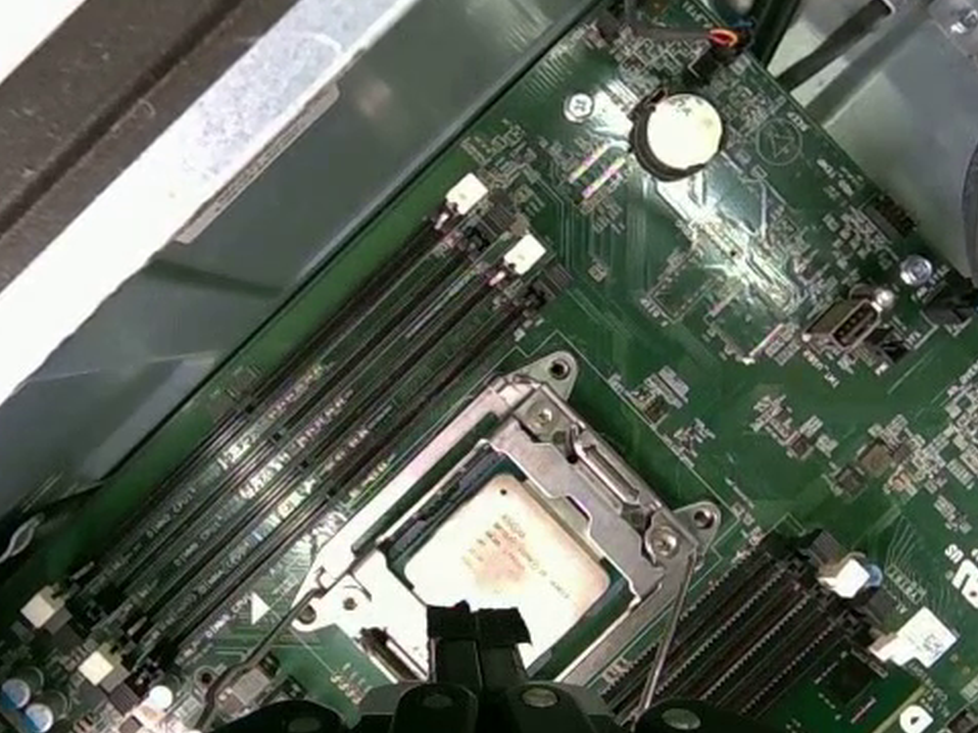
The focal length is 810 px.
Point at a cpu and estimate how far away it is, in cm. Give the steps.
Pixel: (509, 550)
Edge pixels: (450, 517), (567, 634)
Span in pixels = √((567 − 450)² + (634 − 517)²) = 165 px
Real span ≈ 4.3 cm
Distance = focal length × real span / span in pixels = 810 × 4.3 / 165 = 21.1 cm
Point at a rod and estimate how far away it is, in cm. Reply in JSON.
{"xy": [666, 636], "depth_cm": 21.5}
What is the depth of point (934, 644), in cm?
21.7
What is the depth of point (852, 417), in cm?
21.6
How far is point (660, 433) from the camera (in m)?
0.216
